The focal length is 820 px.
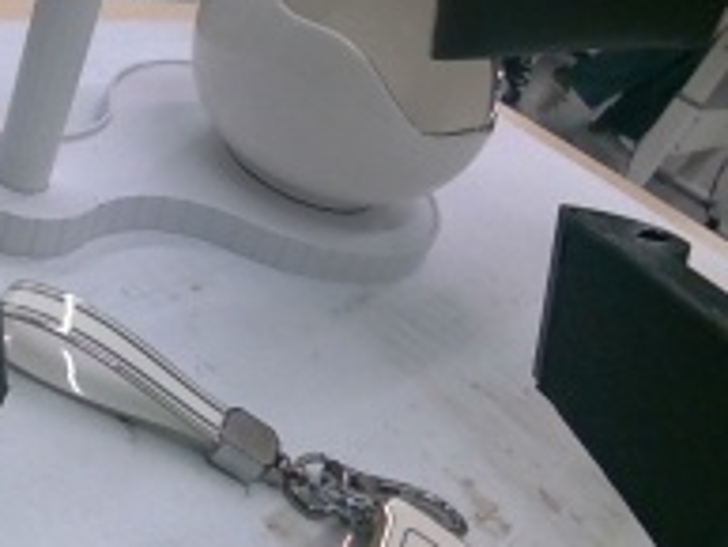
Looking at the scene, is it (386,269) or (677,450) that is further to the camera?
(386,269)

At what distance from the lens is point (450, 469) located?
27.4 cm

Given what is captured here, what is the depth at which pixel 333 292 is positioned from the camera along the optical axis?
0.330 metres

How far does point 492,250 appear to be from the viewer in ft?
1.440

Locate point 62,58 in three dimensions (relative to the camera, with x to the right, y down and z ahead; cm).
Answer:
(-9.4, -6.8, 24.2)

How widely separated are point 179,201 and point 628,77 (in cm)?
273.5

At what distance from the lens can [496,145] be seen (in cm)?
60.0

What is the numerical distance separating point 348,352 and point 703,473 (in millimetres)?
217

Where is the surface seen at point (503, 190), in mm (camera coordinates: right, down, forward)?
(82, -51, 526)

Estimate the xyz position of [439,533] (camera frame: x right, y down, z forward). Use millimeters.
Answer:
(18, 66, 217)

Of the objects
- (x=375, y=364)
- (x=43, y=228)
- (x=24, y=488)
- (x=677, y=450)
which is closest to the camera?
(x=677, y=450)

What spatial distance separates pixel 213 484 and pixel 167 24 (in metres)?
0.380

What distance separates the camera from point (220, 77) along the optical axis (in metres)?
0.312

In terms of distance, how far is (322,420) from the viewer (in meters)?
0.261

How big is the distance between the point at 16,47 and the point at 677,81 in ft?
8.871

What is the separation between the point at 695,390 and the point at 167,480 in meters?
0.154

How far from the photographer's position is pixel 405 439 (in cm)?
27.4

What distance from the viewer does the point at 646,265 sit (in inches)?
3.77

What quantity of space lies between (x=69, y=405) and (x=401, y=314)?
0.523 ft

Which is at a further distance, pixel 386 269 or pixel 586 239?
pixel 386 269

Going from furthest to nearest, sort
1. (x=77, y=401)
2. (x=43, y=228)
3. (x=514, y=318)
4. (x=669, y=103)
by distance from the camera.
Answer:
(x=669, y=103)
(x=514, y=318)
(x=43, y=228)
(x=77, y=401)

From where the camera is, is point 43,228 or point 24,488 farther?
point 43,228

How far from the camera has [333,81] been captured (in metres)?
0.294
